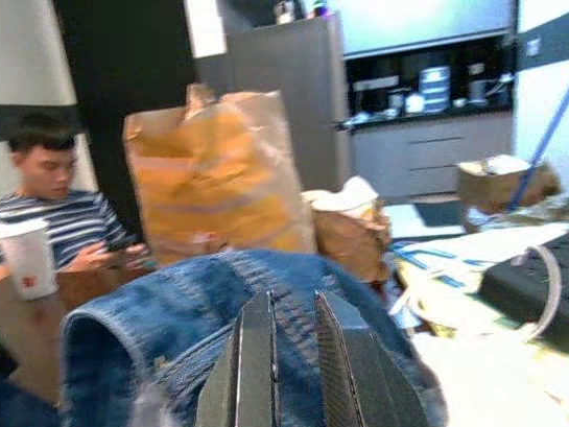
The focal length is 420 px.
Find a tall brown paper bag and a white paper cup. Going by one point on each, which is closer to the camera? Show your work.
Tall brown paper bag: at (210, 179), depth ~ 38.1 cm
White paper cup: at (28, 259), depth ~ 67.2 cm
Comparison: 38.1 < 67.2
Closer to the camera: tall brown paper bag
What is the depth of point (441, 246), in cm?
54.7
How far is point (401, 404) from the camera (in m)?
0.072
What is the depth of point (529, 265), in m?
0.344
